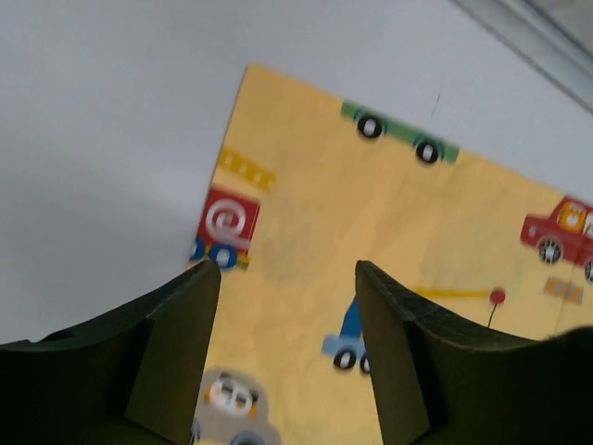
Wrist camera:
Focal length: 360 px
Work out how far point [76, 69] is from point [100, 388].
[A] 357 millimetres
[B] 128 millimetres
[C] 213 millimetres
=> C
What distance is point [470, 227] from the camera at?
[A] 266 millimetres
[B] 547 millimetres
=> A
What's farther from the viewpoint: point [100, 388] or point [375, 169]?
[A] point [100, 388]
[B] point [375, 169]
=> B
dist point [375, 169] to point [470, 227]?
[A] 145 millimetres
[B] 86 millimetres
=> B
